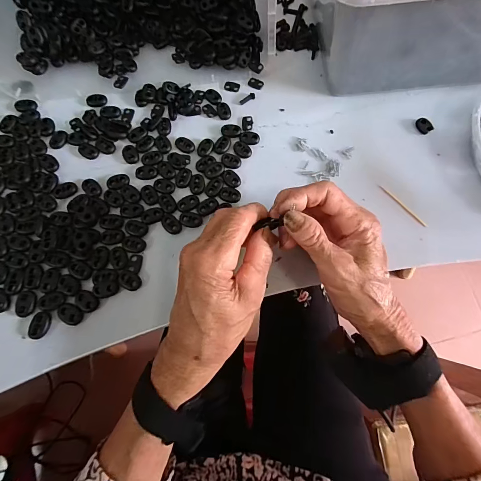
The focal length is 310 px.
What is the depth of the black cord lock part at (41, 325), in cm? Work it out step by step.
Opposite edges: (46, 311), (32, 339)
True size: about 2.7 cm
Size in the image = sqrt((46 - 32)^2 + (339 - 311)^2) = 31 px
Depth = focal length * true size / size in the image = 310 * 2.7 / 31 = 27.0 cm
